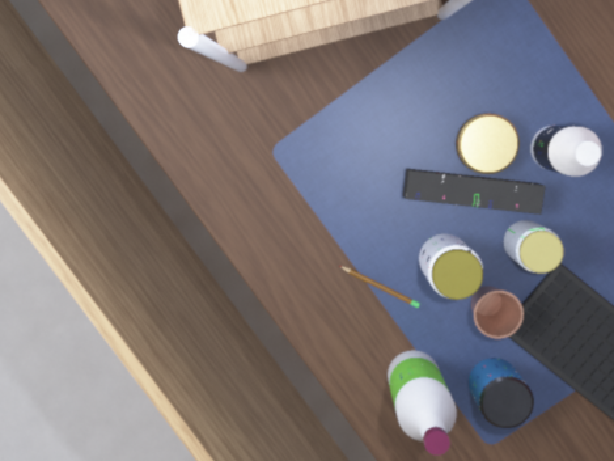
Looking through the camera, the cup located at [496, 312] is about 1.45 meters away.
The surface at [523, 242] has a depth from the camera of 1.33 meters.
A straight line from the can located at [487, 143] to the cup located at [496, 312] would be 0.25 meters long.
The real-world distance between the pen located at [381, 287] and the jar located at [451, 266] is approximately 0.17 meters.
